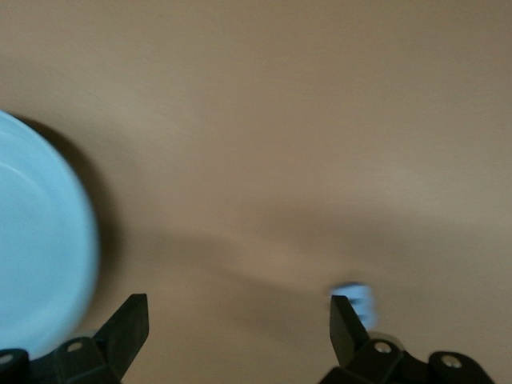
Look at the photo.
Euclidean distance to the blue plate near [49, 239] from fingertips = 17 centimetres.
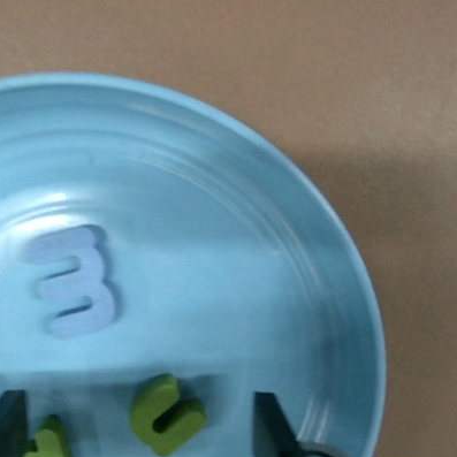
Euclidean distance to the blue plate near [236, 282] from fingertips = 6 centimetres.
